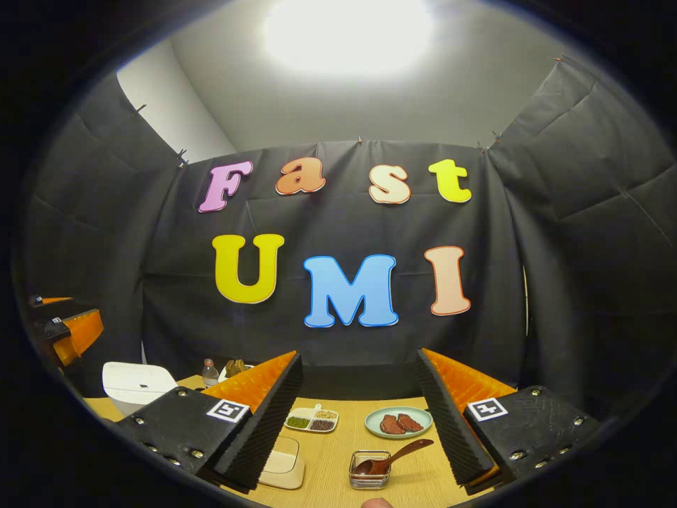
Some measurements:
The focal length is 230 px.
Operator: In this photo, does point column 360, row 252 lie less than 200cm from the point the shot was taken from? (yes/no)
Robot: Yes.
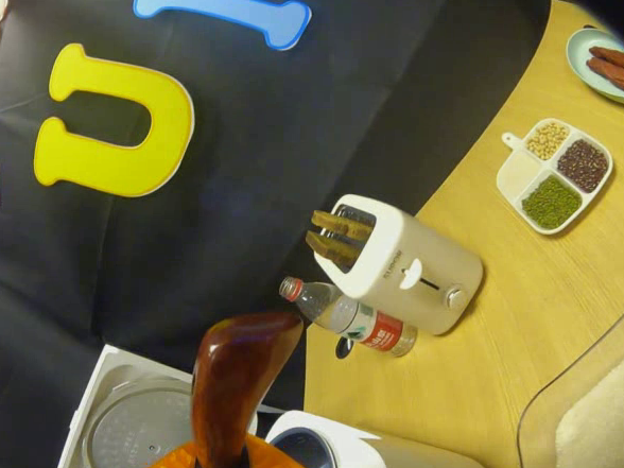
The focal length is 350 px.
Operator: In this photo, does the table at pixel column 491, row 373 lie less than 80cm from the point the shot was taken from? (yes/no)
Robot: Yes.
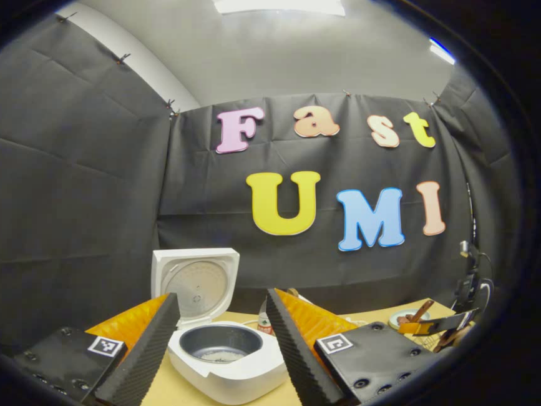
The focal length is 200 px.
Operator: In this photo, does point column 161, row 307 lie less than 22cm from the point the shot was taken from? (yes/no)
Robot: Yes.
